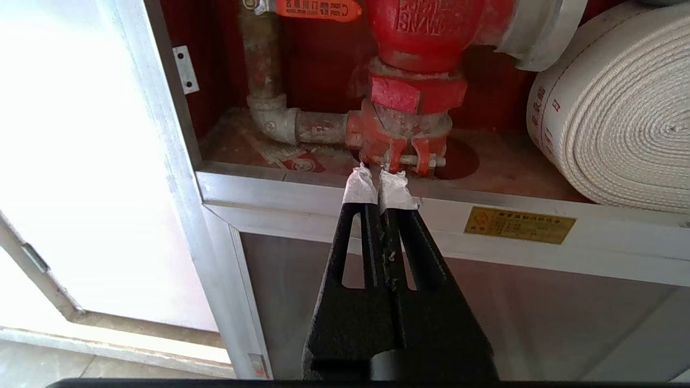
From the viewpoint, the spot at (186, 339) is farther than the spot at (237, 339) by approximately 47.0 centimeters.
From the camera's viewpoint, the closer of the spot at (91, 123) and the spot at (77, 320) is the spot at (91, 123).
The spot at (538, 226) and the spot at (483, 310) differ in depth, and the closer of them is the spot at (538, 226).
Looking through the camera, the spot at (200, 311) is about 96.0 centimeters away.
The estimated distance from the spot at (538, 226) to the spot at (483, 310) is 14.5 centimeters.
